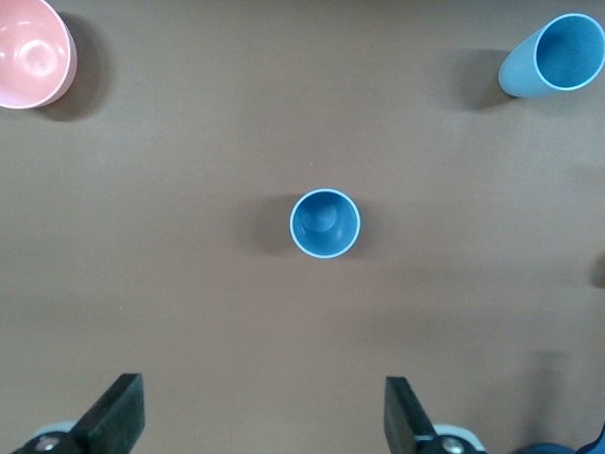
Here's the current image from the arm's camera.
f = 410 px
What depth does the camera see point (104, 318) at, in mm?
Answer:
580 mm
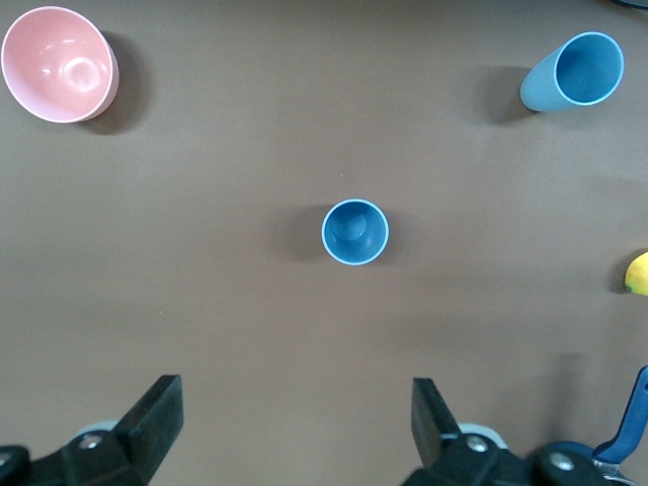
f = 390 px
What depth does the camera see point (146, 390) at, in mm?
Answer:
606 mm
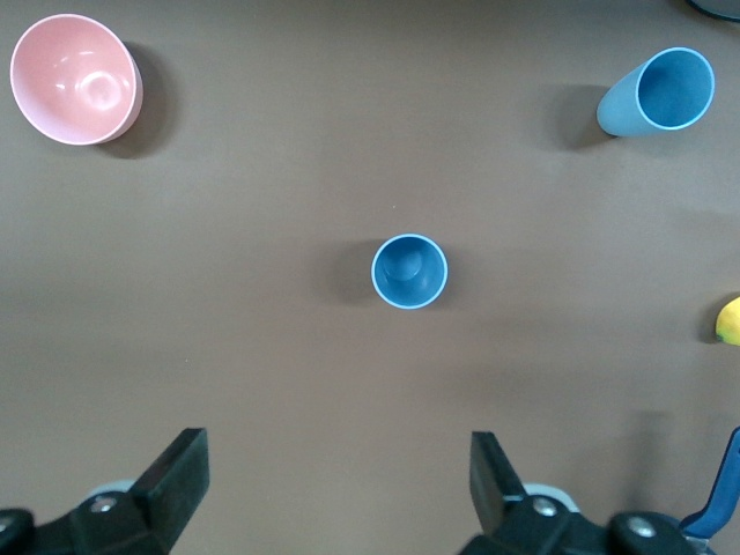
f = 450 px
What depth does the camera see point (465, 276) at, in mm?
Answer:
570 mm
